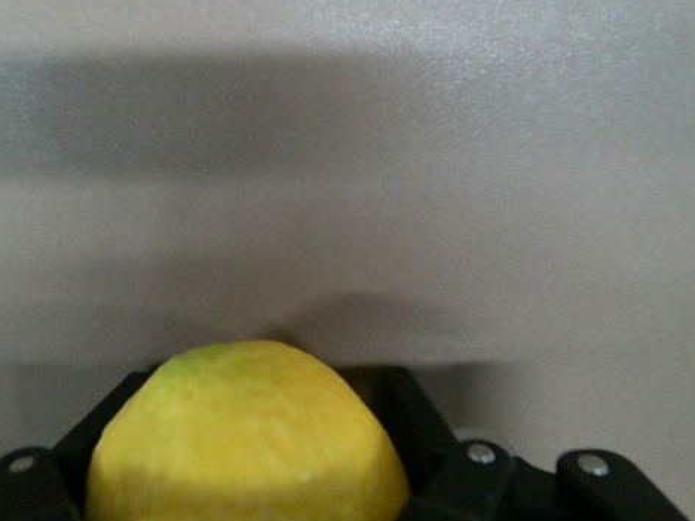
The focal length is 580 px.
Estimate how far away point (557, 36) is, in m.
0.13
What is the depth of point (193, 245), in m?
0.14
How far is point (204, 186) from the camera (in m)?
0.14
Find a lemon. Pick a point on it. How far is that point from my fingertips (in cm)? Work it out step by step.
Where the fingertips would meet: at (271, 386), depth ≈ 16.4 cm
Lemon: at (244, 435), depth ≈ 10.3 cm
Ahead = object depth - fingertip depth = 10.3 - 16.4 = -6.1 cm
Right of the fingertips ≈ -0.1 cm
Down from the fingertips ≈ -1.3 cm
Total distance = √(ahead² + right² + down²) = √((-6.1)² + (-0.1)² + (-1.3)²) = 6.2 cm
